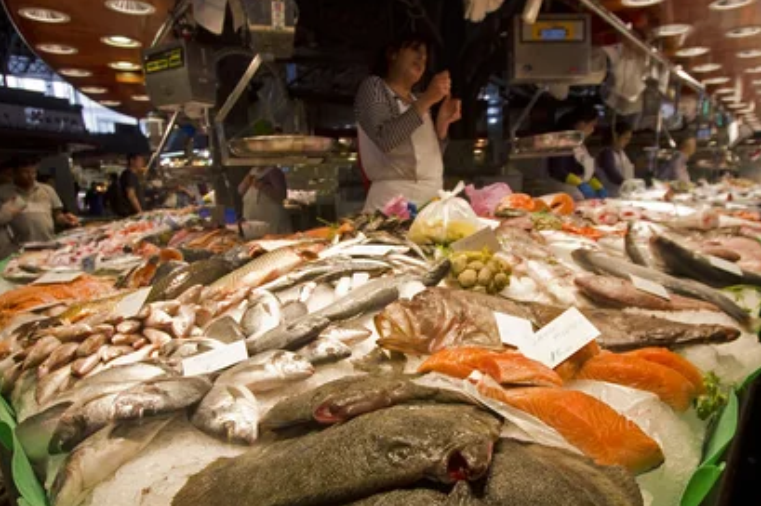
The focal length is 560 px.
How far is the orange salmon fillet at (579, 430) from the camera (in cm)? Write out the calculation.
Endpoints: (520, 387), (650, 471)
Actual size: about 38.1 cm
Size in pixels = sqrt((650 - 520)^2 + (471 - 387)^2) = 155 px
Distance from the camera = focal length * actual size / size in pixels = 560 * 38.1 / 155 = 137.7 cm
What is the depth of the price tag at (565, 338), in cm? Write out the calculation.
Endpoints: (527, 357), (585, 315)
Actual size: about 23.6 cm
Size in pixels = sqrt((585 - 527)^2 + (357 - 315)^2) = 72 px
Distance from the camera = focal length * actual size / size in pixels = 560 * 23.6 / 72 = 183.6 cm
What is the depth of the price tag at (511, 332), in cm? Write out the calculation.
Endpoints: (497, 329), (534, 329)
Actual size: about 13.3 cm
Size in pixels = 534 - 497 = 37 px
Distance from the camera = focal length * actual size / size in pixels = 560 * 13.3 / 37 = 201.3 cm
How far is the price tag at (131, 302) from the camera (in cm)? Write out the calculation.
Endpoints: (111, 312), (149, 292)
Actual size: about 20.2 cm
Size in pixels = sqrt((149 - 111)^2 + (312 - 292)^2) = 43 px
Distance from the camera = focal length * actual size / size in pixels = 560 * 20.2 / 43 = 263.1 cm
